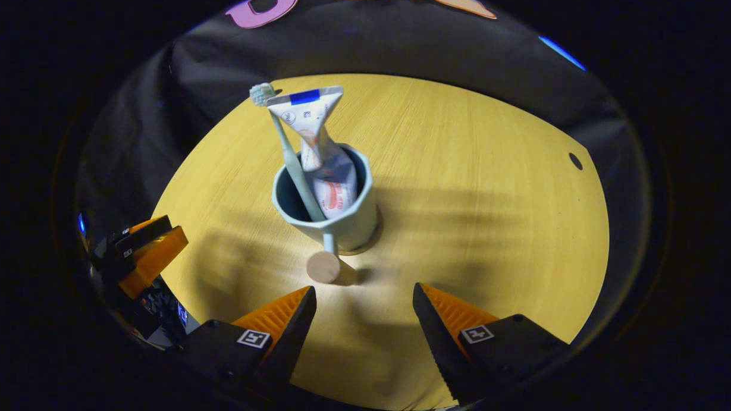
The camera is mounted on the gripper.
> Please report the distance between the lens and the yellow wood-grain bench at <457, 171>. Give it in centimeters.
22.6
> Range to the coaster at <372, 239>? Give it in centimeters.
20.3
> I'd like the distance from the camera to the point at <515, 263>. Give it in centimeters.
16.1
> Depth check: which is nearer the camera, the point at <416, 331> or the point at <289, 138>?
point at <416, 331>
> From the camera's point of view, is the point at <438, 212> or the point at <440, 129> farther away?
point at <440, 129>
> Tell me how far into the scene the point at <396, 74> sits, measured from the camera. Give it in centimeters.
38.6
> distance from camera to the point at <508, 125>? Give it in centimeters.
26.0
